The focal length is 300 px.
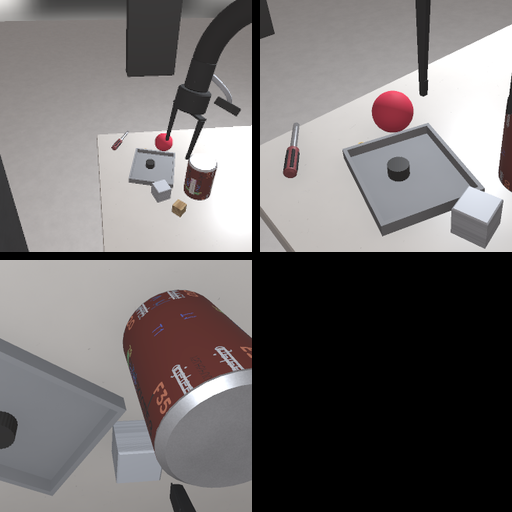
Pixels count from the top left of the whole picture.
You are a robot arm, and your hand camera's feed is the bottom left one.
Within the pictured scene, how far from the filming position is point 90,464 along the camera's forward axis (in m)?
0.300

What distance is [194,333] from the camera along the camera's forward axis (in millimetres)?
152

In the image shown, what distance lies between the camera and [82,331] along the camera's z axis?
0.215 metres

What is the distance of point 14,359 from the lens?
0.201 meters

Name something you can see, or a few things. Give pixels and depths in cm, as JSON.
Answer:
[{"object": "tray", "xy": [17, 392], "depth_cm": 23.3}, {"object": "cube", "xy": [133, 453], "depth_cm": 24.2}, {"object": "can", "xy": [211, 393], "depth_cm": 12.2}]

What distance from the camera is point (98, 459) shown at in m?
0.298

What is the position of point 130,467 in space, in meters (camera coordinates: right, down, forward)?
(0.004, 0.067, 0.251)

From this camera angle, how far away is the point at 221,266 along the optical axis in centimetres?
20.4

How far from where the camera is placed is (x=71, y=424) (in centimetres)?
26.2

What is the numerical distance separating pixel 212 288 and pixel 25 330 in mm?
136

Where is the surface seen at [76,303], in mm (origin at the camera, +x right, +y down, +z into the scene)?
(-34, -57, 202)

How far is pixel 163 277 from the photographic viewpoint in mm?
202
